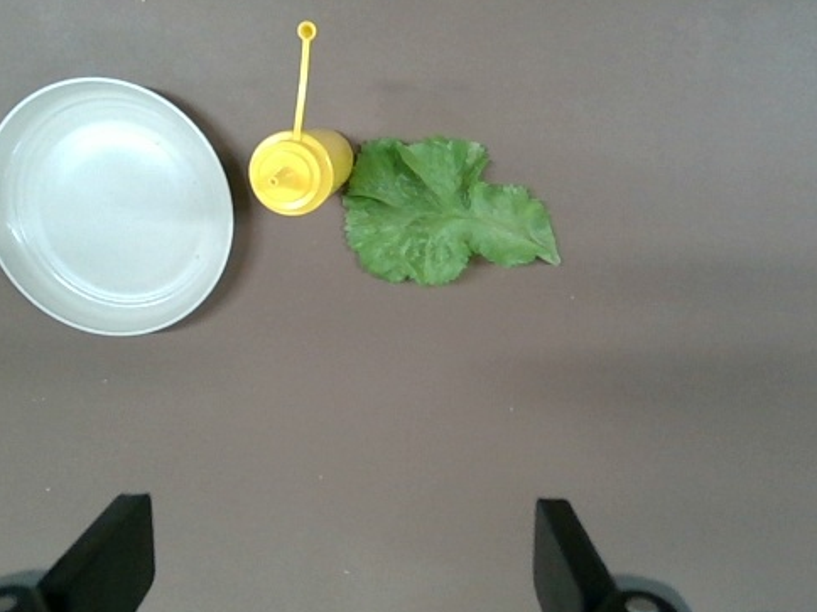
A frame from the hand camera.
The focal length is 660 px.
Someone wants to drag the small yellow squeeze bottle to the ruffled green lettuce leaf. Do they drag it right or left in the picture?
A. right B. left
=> A.
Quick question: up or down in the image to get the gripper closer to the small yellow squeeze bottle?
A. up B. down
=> A.
